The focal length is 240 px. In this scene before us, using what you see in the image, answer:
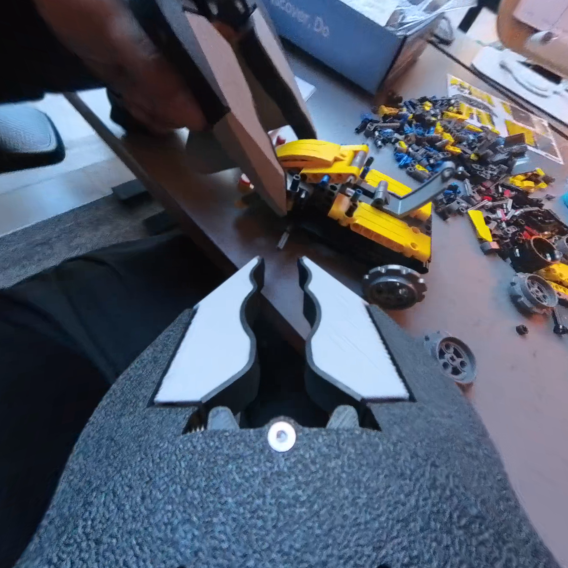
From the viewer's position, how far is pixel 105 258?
0.797ft

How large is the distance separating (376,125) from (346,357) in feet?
0.966

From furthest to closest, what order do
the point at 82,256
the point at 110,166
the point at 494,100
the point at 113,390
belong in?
the point at 110,166
the point at 494,100
the point at 82,256
the point at 113,390

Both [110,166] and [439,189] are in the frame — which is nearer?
[439,189]

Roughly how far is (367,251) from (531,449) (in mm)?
166

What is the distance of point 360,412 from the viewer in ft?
0.207

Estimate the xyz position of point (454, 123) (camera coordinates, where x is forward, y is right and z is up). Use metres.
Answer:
(0.310, 0.222, 0.209)

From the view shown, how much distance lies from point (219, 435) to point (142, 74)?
0.170 meters

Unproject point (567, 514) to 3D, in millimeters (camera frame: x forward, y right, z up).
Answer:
(142, 170, -138)

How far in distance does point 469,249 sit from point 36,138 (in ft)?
1.317

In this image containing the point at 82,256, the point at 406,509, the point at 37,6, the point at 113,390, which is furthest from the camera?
the point at 82,256

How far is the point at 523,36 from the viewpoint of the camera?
0.344 m

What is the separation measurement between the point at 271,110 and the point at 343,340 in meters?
0.190

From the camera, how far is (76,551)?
37 mm

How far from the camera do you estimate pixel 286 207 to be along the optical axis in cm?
15.9

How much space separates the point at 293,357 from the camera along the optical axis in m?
0.166

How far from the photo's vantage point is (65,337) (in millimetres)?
194

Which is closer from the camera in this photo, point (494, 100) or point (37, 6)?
point (37, 6)

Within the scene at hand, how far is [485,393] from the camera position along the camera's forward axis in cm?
16.5

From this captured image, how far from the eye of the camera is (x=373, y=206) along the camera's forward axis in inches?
6.58

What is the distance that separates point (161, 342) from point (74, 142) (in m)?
1.386

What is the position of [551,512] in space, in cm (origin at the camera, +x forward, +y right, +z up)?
(14.1, 15.8, -13.5)
